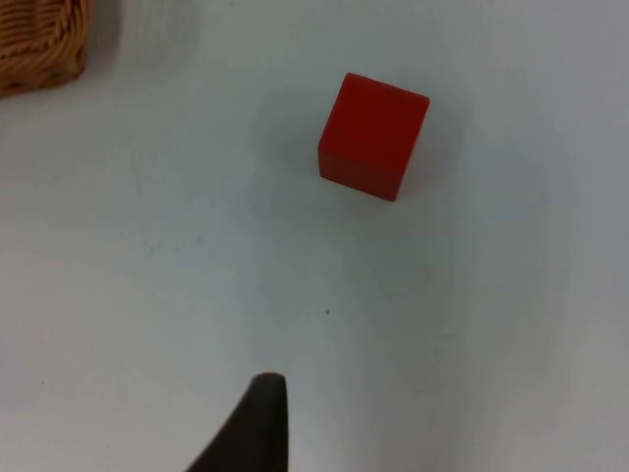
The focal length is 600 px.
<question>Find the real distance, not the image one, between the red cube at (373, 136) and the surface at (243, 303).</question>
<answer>approx. 124 mm</answer>
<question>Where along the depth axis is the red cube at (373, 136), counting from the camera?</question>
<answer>approx. 328 mm</answer>
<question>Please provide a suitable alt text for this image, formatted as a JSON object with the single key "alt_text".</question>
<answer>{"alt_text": "A red cube on a pale surface, with part of a woven basket in the upper left corner and a dark gripper tip at the bottom edge."}</answer>
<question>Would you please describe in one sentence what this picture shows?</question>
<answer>The picture shows a red cube resting on a pale, smooth surface, with the corner of a brown woven basket at the upper left and a dark gripper tip at the bottom.</answer>
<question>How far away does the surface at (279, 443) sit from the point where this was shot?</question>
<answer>approx. 94 mm</answer>
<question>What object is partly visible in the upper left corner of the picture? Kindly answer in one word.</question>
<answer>Basket</answer>
